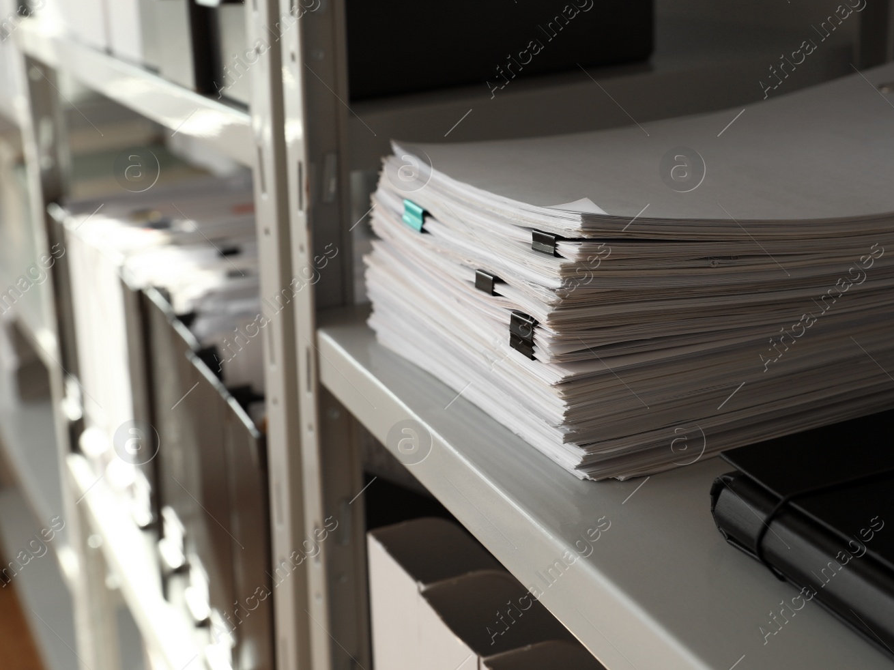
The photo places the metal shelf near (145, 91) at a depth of 6 ft.
